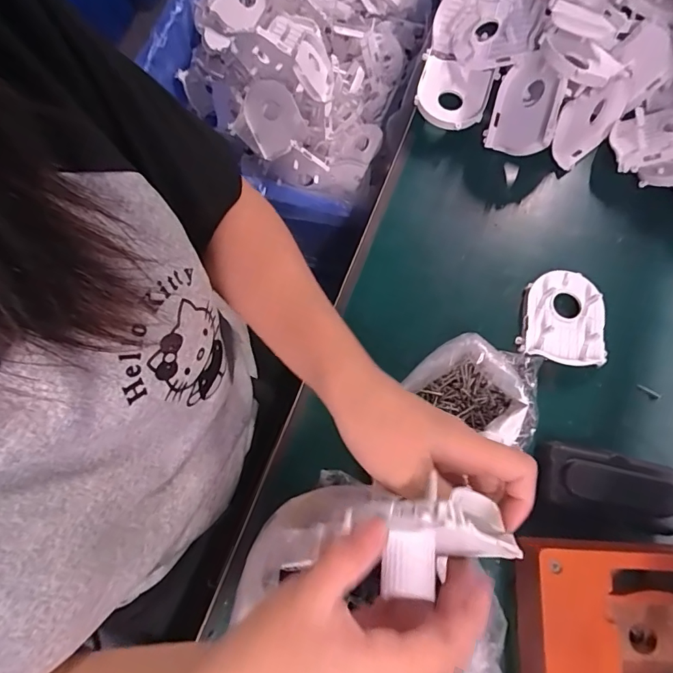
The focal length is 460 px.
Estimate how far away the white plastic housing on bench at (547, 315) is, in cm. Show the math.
Edges: (561, 270), (562, 365)
Physical size ≈ 8.0 cm
Size in the image = sqrt((562 - 561)^2 + (365 - 270)^2) = 95 px
Depth = focal length * physical size / size in the image = 460 * 8.0 / 95 = 38.7 cm
